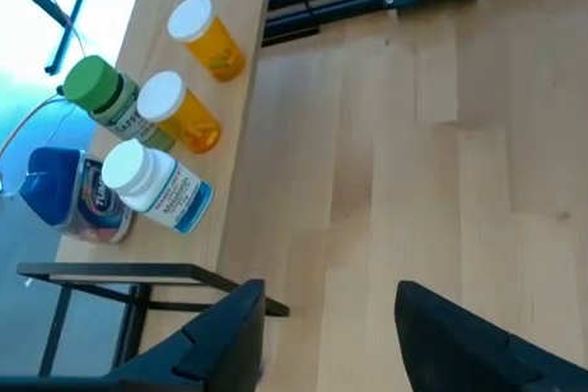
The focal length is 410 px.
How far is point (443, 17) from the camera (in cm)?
50.5
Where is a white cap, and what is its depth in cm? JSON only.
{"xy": [162, 92], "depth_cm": 33.2}
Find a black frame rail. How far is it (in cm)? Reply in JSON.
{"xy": [78, 276], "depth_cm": 35.1}
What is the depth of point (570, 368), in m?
0.062
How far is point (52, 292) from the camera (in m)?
1.736
